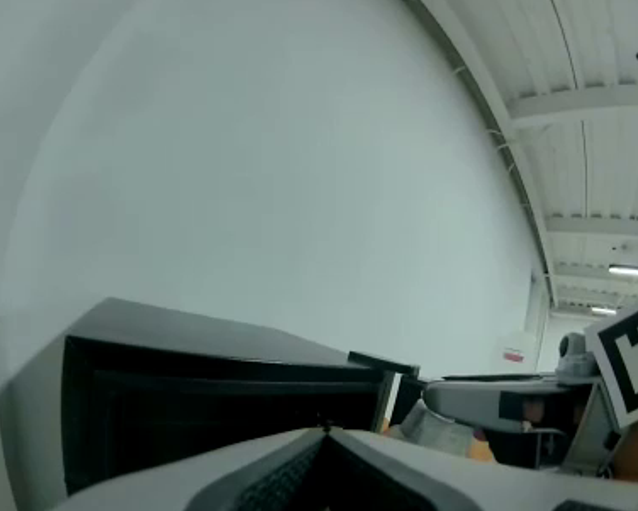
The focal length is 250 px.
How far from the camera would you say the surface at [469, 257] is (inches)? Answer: About 54.0 in.
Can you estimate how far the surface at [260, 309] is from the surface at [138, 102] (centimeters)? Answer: About 52.4 cm.
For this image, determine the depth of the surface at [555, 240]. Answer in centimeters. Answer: About 280.5 cm.
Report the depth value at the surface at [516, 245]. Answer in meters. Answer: About 2.162 m.
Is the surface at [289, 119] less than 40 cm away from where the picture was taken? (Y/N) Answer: N.
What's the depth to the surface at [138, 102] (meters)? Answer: About 0.435 m.
